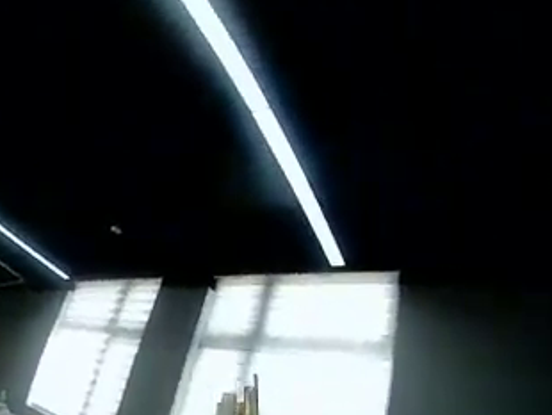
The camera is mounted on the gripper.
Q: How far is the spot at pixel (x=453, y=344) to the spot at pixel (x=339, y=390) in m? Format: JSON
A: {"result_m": 0.86}
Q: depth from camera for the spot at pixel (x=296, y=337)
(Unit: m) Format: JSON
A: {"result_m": 2.77}
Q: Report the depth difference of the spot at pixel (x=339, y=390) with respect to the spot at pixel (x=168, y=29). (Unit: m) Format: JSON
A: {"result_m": 0.47}
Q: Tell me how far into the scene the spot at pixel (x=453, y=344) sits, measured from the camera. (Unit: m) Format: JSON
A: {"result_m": 2.23}
